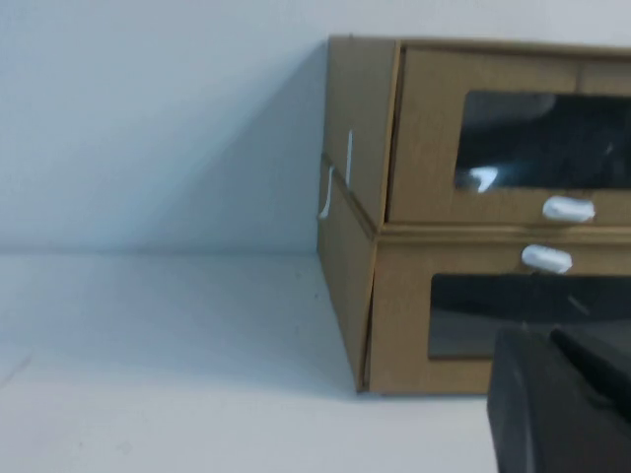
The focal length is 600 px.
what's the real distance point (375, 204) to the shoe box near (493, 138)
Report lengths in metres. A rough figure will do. Approximately 0.09 metres
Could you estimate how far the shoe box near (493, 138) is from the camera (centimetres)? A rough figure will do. Approximately 42 centimetres
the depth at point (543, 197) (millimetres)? Approximately 436 millimetres
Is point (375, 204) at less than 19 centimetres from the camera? No
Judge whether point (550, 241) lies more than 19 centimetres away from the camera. Yes
